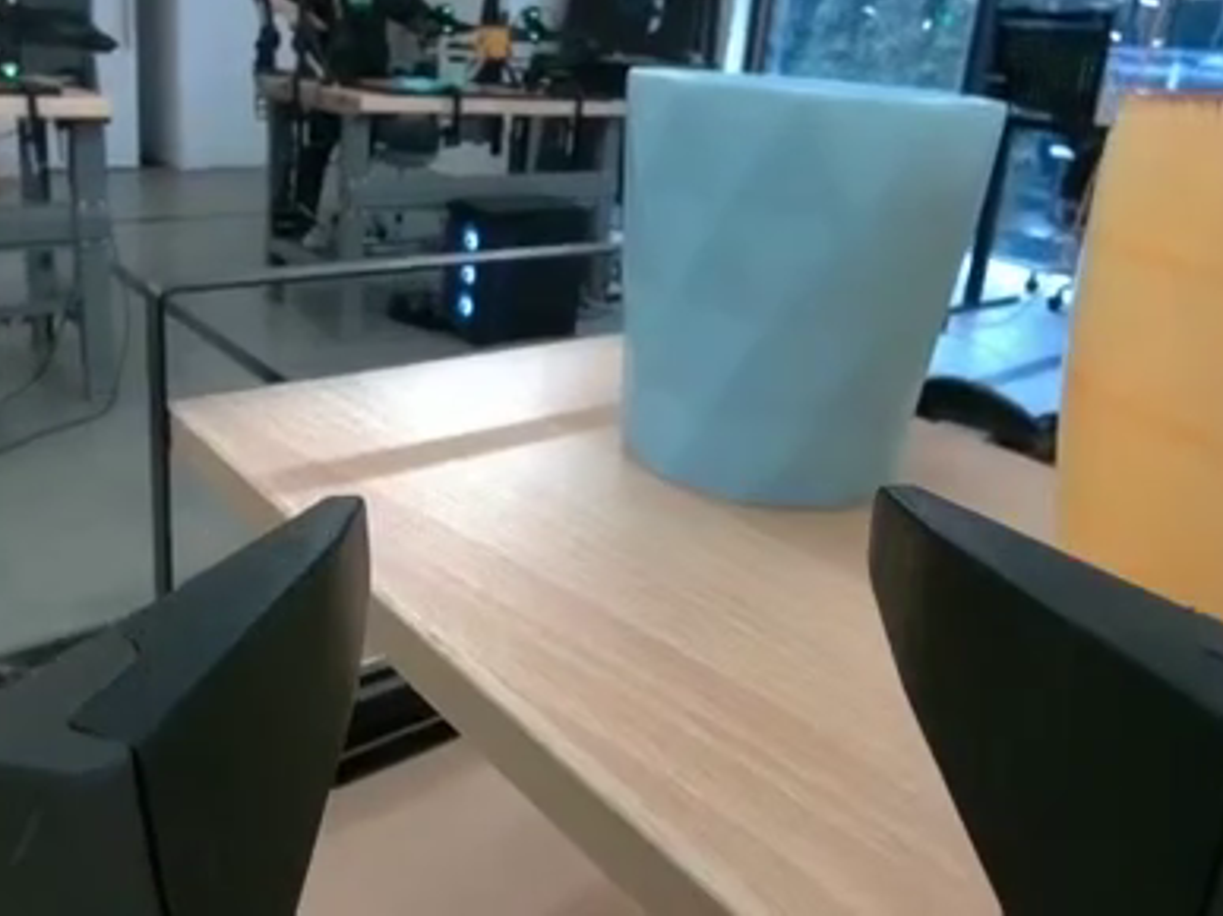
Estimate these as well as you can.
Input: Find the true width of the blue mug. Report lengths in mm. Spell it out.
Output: seventy-seven millimetres
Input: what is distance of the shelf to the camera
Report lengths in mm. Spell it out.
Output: two hundred twelve millimetres
